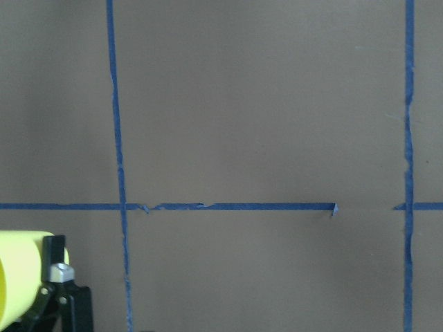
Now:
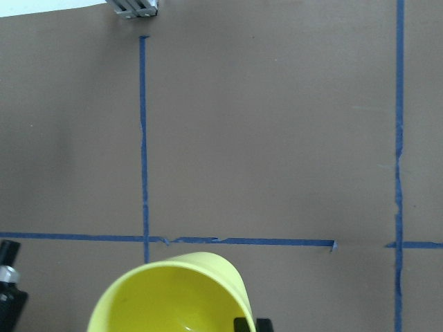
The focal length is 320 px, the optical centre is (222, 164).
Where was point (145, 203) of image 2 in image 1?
[119, 166]
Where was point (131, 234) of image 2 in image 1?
[106, 201]
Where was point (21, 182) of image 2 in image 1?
out of view
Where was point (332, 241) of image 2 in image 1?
[333, 204]
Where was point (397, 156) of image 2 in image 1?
[407, 104]
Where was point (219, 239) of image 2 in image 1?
[204, 205]
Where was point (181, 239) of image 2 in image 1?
[162, 206]
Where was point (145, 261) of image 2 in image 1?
[123, 231]
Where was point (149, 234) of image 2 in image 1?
[127, 201]
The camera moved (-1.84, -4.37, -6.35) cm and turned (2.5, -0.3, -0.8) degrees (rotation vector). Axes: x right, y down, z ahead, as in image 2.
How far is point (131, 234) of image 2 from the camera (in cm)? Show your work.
In image 1: (106, 201)
Lens distortion: small
Corrected for the turn = (106, 201) rotated by (-2.5, 0.3, 0.8) degrees = (107, 214)
Disparity in x = 107 - 131 = -24 px
Pixels from centre = 107 - 222 = -115 px
Depth = (focal length * move right - pixels from centre * move ahead) / disparity = (320 * (-1.84) - (-115) * (-6.35)) / (-24) = (-588.8 - 730.25) / (-24) = -1319.05 / (-24) = 55.0 cm
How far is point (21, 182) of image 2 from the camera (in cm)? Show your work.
In image 1: out of view, so can't triangulate
Depth by eye ~ 58.1 cm
